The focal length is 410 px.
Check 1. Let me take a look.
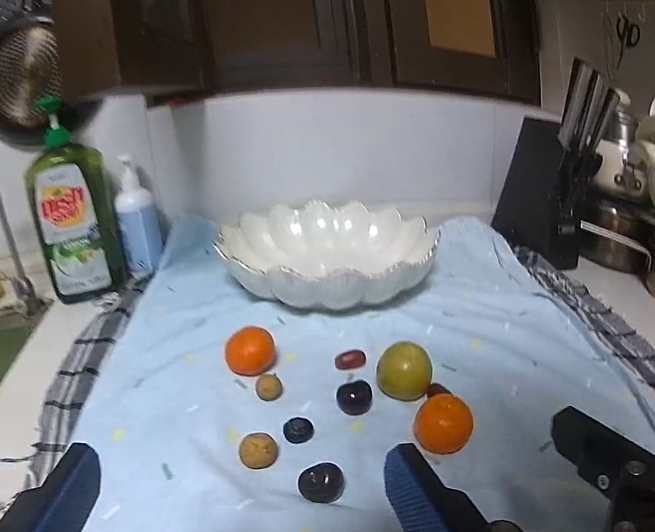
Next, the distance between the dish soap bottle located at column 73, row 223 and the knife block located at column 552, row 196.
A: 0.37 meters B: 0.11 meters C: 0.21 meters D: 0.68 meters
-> D
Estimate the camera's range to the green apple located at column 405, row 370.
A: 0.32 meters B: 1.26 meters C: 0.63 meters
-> A
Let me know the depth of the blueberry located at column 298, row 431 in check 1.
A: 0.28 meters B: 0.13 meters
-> A
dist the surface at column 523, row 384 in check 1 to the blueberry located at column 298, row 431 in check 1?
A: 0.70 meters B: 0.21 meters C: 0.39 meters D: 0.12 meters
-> B
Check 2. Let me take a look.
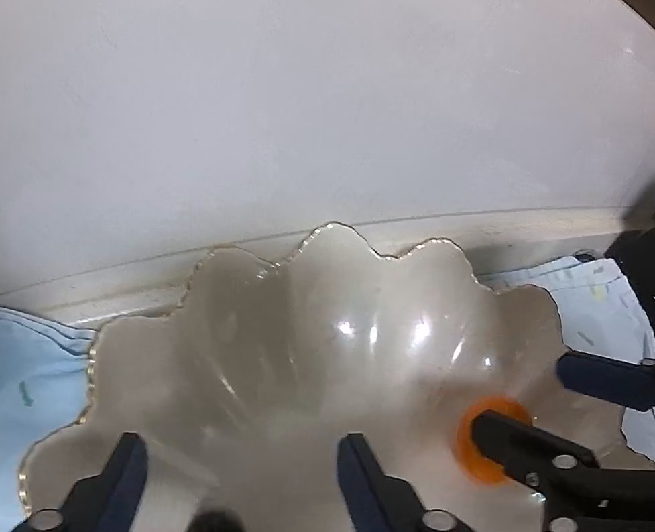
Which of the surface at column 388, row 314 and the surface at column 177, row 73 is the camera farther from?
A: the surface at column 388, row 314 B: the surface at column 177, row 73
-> A
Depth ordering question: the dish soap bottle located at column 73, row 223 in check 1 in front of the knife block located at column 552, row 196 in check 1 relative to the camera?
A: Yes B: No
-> A
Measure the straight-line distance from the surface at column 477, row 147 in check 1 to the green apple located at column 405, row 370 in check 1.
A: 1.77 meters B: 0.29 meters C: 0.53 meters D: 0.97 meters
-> C
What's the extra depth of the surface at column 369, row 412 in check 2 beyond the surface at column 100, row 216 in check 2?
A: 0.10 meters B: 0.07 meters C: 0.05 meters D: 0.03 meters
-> C
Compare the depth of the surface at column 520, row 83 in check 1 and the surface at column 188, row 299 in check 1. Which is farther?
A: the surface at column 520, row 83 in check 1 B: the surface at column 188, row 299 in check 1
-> A
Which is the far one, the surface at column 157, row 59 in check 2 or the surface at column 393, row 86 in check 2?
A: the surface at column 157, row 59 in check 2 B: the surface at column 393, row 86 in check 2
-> B
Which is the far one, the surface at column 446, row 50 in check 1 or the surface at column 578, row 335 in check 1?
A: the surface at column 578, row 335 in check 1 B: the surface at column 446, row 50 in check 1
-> B
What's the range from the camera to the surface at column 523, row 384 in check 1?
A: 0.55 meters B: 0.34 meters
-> B
